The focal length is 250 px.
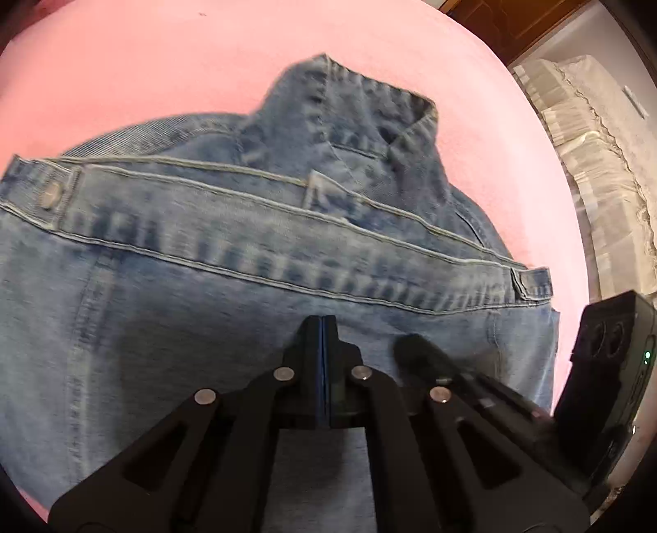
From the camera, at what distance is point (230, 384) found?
11.3 cm

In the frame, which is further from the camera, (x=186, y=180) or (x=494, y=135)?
(x=494, y=135)

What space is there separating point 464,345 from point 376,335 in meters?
0.081

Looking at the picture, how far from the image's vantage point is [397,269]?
14.1cm

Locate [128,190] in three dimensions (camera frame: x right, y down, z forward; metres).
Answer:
(-0.106, -0.039, 0.105)

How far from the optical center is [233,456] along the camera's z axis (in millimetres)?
44

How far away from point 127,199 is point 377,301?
153mm

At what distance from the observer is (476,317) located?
16.9cm

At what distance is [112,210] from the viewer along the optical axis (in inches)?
3.94

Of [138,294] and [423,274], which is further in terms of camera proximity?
[423,274]

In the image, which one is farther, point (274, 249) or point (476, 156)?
point (476, 156)

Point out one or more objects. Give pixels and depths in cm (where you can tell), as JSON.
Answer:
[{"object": "denim jacket", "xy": [255, 287], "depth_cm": 12.4}, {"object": "pink bedspread", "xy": [144, 70]}, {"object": "metal button", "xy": [51, 193]}]

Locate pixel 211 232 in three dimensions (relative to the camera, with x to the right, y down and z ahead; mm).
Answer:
(-55, -15, 118)

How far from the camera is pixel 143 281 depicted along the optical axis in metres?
0.109

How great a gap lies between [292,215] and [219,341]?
75mm

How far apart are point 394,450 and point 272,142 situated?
161 millimetres

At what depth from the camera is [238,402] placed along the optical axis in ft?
0.225

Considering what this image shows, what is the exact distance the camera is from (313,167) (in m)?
0.145
